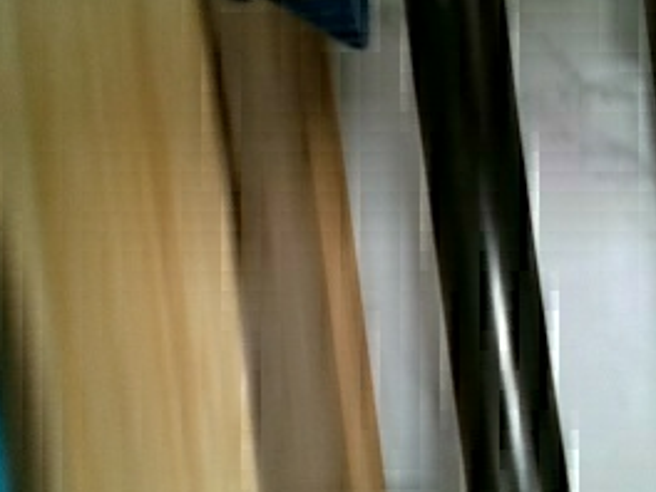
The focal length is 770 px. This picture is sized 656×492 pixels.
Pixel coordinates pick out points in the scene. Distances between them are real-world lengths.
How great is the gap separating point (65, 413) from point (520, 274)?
8.8 cm

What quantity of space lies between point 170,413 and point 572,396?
152 mm

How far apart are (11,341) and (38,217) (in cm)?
2.0

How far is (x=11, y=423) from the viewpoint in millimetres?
128

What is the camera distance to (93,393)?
4.96 inches

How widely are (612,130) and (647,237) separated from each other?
3.5 cm

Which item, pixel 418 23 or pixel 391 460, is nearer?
pixel 418 23

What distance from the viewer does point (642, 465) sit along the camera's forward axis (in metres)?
0.23

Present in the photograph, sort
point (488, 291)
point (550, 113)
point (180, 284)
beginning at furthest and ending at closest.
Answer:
point (550, 113) → point (488, 291) → point (180, 284)

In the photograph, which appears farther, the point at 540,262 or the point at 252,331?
the point at 540,262

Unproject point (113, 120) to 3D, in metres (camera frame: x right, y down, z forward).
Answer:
(-0.034, -0.020, 0.127)

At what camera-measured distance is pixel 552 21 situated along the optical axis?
0.24 m

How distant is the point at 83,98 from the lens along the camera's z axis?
129mm

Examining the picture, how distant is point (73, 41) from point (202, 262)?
1.66 inches

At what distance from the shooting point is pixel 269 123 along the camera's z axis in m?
0.17

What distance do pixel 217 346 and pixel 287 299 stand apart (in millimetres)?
40

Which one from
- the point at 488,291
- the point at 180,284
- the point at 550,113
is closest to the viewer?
the point at 180,284

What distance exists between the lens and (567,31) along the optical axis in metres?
0.24

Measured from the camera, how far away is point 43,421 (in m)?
0.13

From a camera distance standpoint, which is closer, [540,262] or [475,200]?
[475,200]

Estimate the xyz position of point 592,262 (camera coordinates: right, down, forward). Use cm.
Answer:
(8.3, 0.5, 23.4)

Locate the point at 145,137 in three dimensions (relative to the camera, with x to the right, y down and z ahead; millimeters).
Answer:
(-29, -17, 126)

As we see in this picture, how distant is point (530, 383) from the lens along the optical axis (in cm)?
15.3
